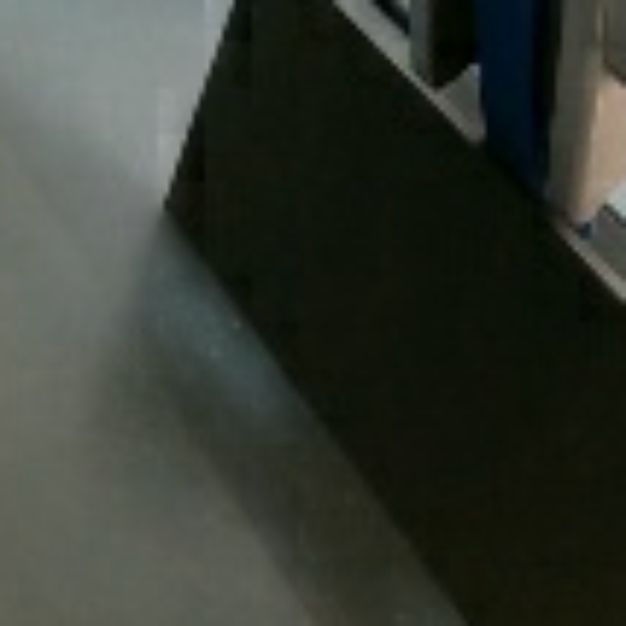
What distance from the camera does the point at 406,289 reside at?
0.157m

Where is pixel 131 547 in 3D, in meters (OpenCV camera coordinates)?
(-0.023, 0.023, 0.126)

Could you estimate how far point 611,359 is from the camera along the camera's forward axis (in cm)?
13.1

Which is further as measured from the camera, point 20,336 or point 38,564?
point 20,336

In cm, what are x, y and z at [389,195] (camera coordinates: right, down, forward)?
(1.3, -1.5, 15.9)

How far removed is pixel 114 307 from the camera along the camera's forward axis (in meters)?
0.163

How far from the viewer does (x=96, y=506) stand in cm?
12.9

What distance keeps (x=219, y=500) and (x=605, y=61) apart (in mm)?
74

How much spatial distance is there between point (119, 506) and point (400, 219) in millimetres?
58

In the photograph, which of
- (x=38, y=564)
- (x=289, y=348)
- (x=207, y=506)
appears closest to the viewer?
(x=38, y=564)

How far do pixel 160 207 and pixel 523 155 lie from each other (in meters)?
0.085

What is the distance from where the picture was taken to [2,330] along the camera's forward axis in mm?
145

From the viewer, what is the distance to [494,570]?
0.145 metres

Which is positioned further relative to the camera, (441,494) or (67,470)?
(441,494)

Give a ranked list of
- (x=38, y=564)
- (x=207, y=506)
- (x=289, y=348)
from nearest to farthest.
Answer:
(x=38, y=564) → (x=207, y=506) → (x=289, y=348)

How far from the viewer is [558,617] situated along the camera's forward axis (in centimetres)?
13.8

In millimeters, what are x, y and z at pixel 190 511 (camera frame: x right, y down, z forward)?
(-17, 21, 137)

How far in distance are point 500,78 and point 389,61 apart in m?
0.026

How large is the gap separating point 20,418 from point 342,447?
0.056 meters

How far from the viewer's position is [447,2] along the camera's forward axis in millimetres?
141

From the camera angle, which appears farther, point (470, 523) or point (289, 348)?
point (289, 348)

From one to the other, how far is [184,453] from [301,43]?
6.2 centimetres

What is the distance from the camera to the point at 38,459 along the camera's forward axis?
0.427 feet
